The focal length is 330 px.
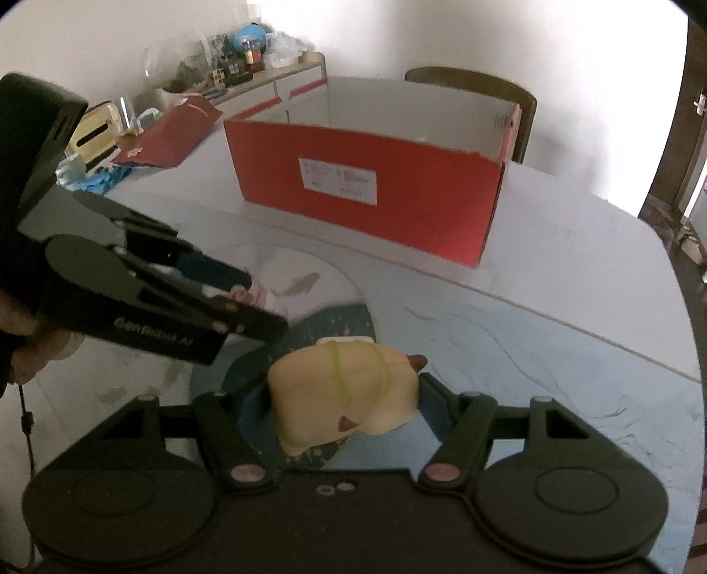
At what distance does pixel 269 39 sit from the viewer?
3.145 feet

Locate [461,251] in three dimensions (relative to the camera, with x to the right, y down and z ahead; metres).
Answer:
(0.102, -0.044, 0.277)

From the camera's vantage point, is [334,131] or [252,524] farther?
[334,131]

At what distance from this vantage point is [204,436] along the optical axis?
0.229 ft

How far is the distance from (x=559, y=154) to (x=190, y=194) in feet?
3.724

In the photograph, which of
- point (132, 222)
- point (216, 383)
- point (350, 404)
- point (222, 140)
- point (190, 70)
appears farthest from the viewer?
point (190, 70)

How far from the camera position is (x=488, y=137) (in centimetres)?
36.4

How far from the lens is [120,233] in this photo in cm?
14.3

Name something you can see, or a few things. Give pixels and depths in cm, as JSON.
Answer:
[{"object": "beige soft toy", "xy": [345, 393], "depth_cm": 11.8}, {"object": "box", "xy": [412, 187], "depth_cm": 25.3}, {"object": "red bag", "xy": [172, 133], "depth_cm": 52.2}, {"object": "white table", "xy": [553, 274], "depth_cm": 27.5}]

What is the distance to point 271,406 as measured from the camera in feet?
0.401

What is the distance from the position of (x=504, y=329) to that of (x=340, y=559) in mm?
240

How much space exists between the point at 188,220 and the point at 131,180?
0.272 m

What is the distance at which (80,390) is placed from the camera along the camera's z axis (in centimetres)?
21.8

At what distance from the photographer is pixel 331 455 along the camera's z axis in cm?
18.9

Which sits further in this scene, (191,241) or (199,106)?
(199,106)

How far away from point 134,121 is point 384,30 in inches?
34.19

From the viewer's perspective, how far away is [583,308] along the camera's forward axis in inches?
9.67

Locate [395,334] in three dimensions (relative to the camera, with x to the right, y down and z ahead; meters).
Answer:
(0.037, 0.025, 0.245)
